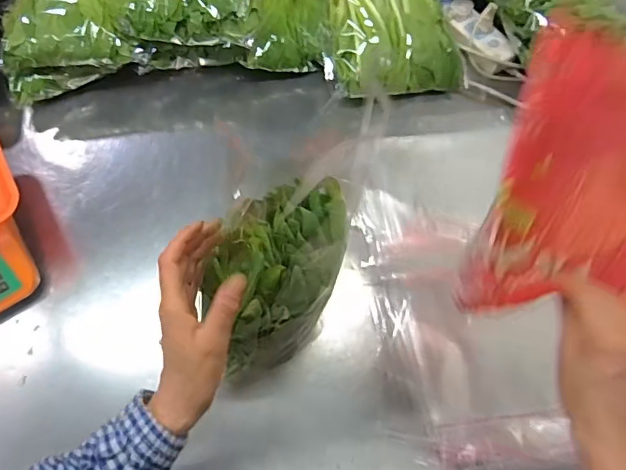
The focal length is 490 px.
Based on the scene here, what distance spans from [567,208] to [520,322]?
6.19 inches

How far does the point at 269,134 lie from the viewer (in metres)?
0.77

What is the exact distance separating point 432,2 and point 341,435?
577 millimetres

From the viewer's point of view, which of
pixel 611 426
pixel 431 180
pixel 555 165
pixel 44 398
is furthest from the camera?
pixel 431 180

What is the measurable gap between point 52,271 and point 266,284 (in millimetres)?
331

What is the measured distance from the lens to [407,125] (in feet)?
2.35

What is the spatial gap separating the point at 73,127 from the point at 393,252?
496 millimetres

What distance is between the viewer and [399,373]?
0.60 meters

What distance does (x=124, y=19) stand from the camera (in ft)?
1.90

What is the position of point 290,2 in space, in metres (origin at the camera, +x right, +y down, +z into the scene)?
(-0.034, -0.347, 0.687)

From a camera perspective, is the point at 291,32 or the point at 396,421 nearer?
the point at 396,421

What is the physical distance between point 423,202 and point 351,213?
9.2 cm

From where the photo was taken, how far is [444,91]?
2.378 feet

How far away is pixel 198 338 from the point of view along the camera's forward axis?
1.223 ft

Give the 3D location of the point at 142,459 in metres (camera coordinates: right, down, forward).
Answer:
(-0.128, 0.161, 0.372)

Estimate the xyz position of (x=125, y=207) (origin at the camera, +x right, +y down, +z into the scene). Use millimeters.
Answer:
(-255, -37, 632)

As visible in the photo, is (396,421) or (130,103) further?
(130,103)

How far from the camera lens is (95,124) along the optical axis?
2.287 feet

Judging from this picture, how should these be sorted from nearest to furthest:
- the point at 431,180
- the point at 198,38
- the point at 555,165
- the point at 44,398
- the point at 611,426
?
the point at 611,426 → the point at 555,165 → the point at 44,398 → the point at 198,38 → the point at 431,180

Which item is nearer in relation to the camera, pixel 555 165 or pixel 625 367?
pixel 625 367

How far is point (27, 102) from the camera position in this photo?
0.62 m

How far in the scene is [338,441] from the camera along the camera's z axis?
569 millimetres

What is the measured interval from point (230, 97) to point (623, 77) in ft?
1.62
